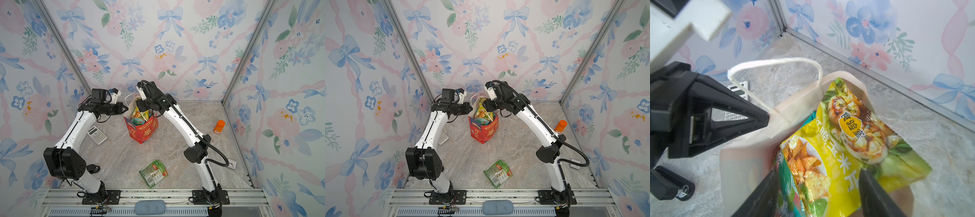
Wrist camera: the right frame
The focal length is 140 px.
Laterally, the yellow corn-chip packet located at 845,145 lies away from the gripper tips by 1.1 in right.
